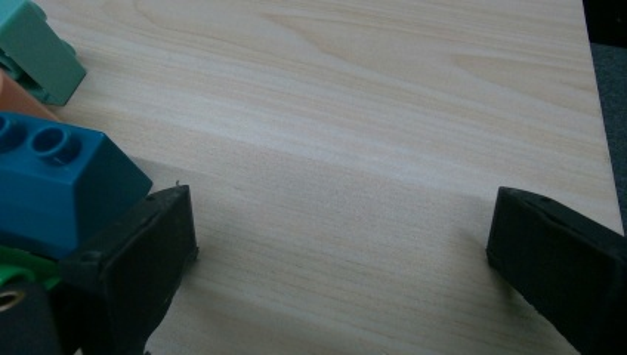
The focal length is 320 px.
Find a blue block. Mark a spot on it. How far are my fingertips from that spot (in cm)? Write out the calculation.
Where the fingertips would meet: at (338, 196), depth ≈ 11.2 cm
Blue block: at (73, 182), depth ≈ 7.7 cm
Forward = object depth - fingertip depth = 7.7 - 11.2 = -3.5 cm
Right of the fingertips ≈ -6.7 cm
Down from the fingertips ≈ -0.5 cm
Straight-line distance = sqrt(forward^2 + right^2 + down^2) = sqrt((-3.5)^2 + (-6.7)^2 + (-0.5)^2) = 7.6 cm
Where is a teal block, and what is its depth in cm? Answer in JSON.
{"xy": [40, 62], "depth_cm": 11.4}
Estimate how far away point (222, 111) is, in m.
0.124
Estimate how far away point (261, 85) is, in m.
0.130
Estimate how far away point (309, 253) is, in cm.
9.9
